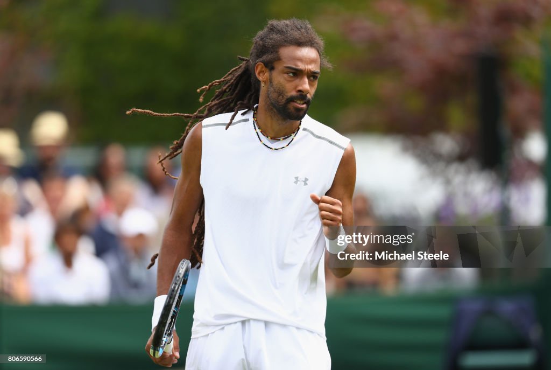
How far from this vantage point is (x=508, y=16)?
23.2 metres

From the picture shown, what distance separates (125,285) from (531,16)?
863 centimetres

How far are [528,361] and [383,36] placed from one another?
386 inches

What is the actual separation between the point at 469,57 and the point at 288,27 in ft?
53.0

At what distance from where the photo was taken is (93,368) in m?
15.3

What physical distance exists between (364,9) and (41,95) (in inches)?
421

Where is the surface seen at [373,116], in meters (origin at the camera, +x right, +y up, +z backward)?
(1.53, 1.08, -29.23)

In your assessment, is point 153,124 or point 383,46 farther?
point 153,124

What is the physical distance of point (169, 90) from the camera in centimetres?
4262

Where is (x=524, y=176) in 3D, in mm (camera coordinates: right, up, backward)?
(3122, 108, -23391)

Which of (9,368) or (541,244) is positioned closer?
(541,244)

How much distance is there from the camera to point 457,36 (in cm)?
2406

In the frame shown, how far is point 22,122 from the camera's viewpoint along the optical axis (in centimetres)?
4328

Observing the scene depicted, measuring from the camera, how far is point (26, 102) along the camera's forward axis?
43.0 metres

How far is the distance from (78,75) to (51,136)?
23.2 m

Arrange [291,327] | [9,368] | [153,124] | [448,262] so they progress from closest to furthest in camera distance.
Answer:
1. [291,327]
2. [448,262]
3. [9,368]
4. [153,124]

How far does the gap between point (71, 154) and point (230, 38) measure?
1416 cm

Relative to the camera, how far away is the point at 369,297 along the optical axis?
53.4ft

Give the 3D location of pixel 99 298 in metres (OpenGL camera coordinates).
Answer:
(-1.49, -0.96, -15.81)

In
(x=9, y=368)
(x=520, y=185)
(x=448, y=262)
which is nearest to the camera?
(x=448, y=262)

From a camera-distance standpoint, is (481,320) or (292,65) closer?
(292,65)

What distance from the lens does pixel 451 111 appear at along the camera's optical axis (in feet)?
96.8

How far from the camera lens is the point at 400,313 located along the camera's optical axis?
16.3 meters
